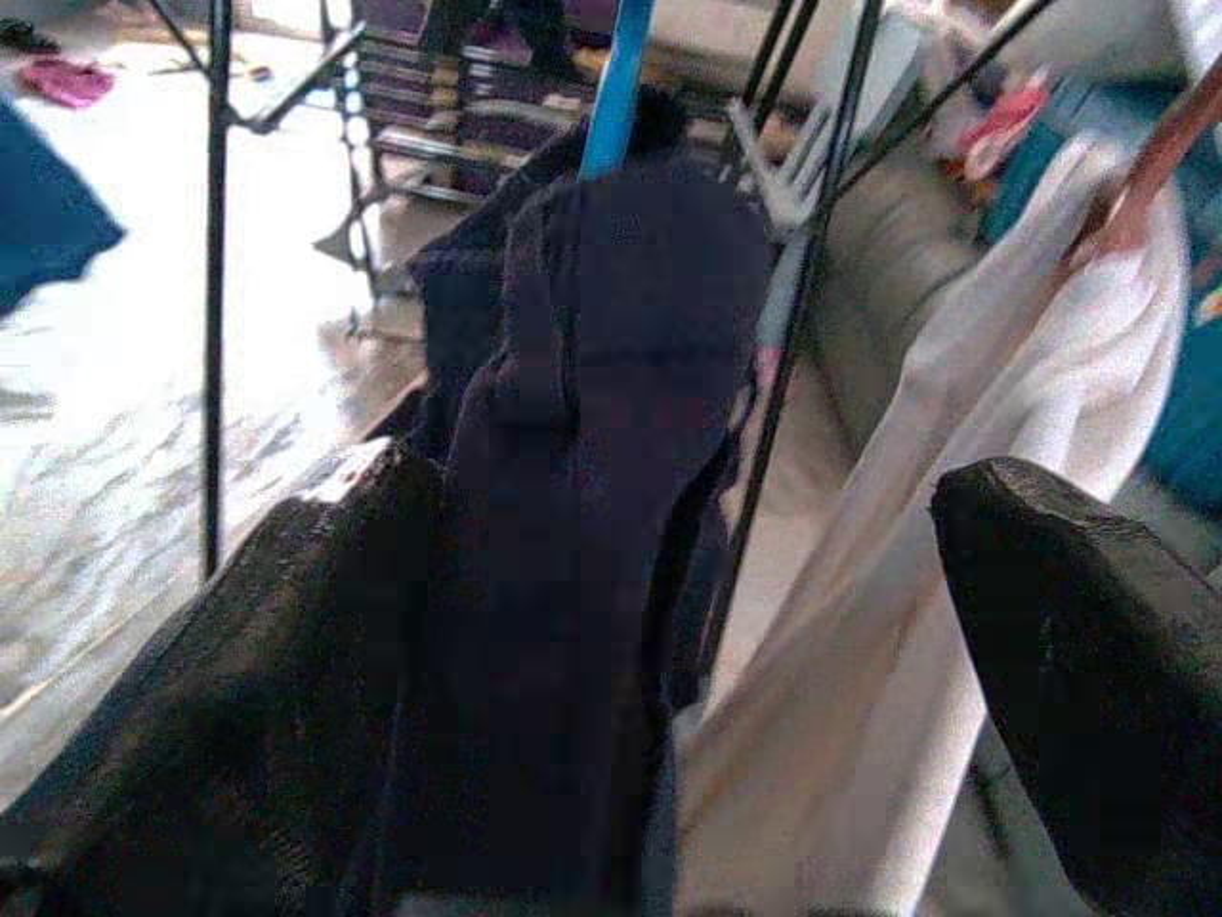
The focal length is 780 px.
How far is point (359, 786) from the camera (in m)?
0.075
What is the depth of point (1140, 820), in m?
0.065
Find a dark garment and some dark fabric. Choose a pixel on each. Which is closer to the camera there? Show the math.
Dark garment: at (531, 730), depth ≈ 9.6 cm
Dark fabric: at (1093, 629), depth ≈ 6.9 cm
Depths: 6.9 < 9.6
Closer to the camera: dark fabric
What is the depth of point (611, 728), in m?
0.094
